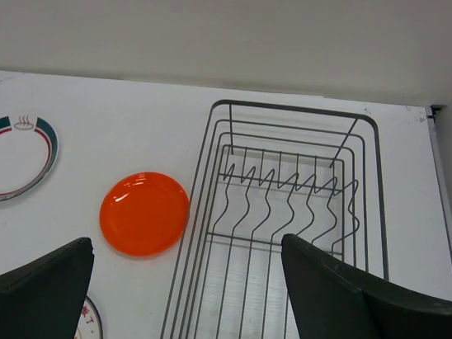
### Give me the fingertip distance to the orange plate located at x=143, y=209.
41.2 cm

